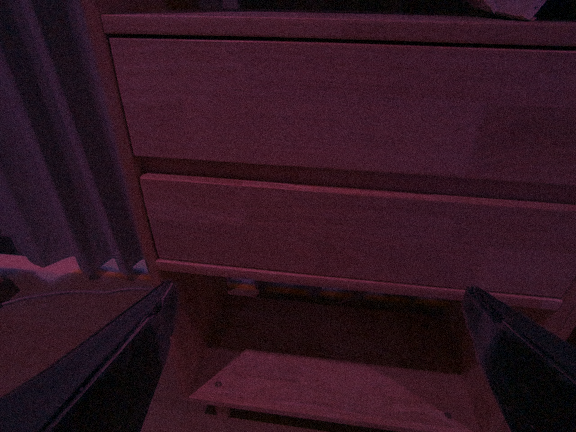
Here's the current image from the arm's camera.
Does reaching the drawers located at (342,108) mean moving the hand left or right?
Right

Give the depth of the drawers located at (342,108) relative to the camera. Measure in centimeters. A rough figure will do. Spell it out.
Thirty-six centimetres

